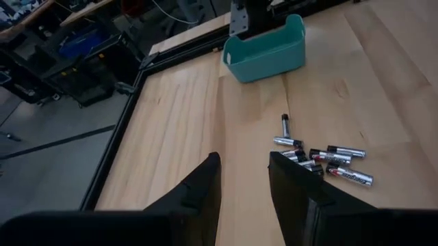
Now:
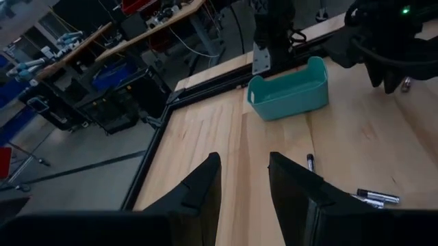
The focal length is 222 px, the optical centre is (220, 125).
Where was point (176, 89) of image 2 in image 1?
[150, 54]
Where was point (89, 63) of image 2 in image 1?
[54, 29]
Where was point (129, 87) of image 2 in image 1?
[101, 56]
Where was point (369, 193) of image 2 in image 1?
[338, 149]
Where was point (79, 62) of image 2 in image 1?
[42, 27]
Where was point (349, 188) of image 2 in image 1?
[320, 145]
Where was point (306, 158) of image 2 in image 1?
[281, 118]
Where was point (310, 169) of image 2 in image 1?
[284, 129]
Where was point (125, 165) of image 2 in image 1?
[103, 137]
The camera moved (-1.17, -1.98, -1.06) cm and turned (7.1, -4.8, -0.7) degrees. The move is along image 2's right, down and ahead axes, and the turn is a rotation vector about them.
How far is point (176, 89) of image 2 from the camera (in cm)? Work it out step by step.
Match in image 1: (150, 54)
Lens distortion: small
Corrected for the turn = (150, 54) rotated by (-7.1, 4.8, 0.7) degrees = (172, 84)
Parallax in y = 84 - 89 = -5 px, too small to triangulate
Depth ≈ 77.7 cm
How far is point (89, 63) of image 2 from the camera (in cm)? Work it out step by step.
Match in image 1: (54, 29)
Lens distortion: small
Corrected for the turn = (54, 29) rotated by (-7.1, 4.8, 0.7) degrees = (88, 63)
Parallax in x = 88 - 89 = -1 px, too small to triangulate
Depth ≈ 338.5 cm
